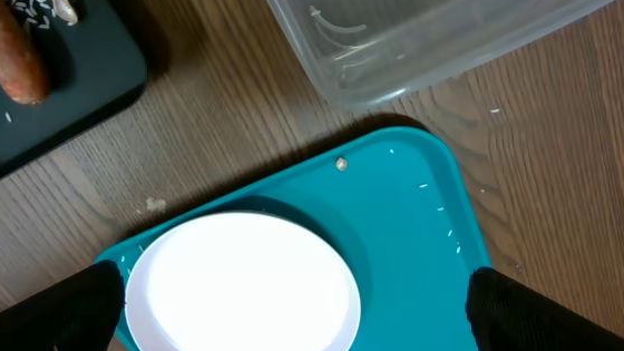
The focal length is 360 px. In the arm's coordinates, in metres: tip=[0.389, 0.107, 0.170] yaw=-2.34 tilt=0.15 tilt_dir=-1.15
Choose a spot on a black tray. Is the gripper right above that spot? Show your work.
Black tray: at (71, 85)
Going straight down, the gripper lands at: (283, 124)
Error right in the image ≈ -0.145 m
Error up in the image ≈ 0.027 m
Image right, in the arm's axes = (cos(yaw), sin(yaw)) = (cos(-2.34), sin(-2.34)) = (-0.696, -0.718)
Image up, in the arm's axes = (-sin(yaw), cos(yaw)) = (0.718, -0.696)
Move = error right · image right + error up · image up = -0.145 · (-0.696, -0.718) + 0.027 · (0.718, -0.696) = (0.120, 0.085) m
Goal = tip + move = (0.389, 0.107) + (0.120, 0.085) = (0.509, 0.192) m
Length of the move = √(0.120² + 0.085²) = 0.147 m
Lined up (within 0.02 m)? 0.147 ≥ 0.02, so no
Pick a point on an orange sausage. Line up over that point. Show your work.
Orange sausage: at (6, 35)
Going straight down, the gripper lands at: (283, 124)
Error right in the image ≈ -0.166 m
Error up in the image ≈ 0.059 m
Image right, in the arm's axes = (cos(yaw), sin(yaw)) = (cos(-2.34), sin(-2.34)) = (-0.696, -0.718)
Image up, in the arm's axes = (-sin(yaw), cos(yaw)) = (0.718, -0.696)
Move = error right · image right + error up · image up = -0.166 · (-0.696, -0.718) + 0.059 · (0.718, -0.696) = (0.158, 0.078) m
Goal = tip + move = (0.389, 0.107) + (0.158, 0.078) = (0.547, 0.185) m
Length of the move = √(0.158² + 0.078²) = 0.176 m
Lined up before the move (within 0.02 m)? 0.176 ≥ 0.02, so no
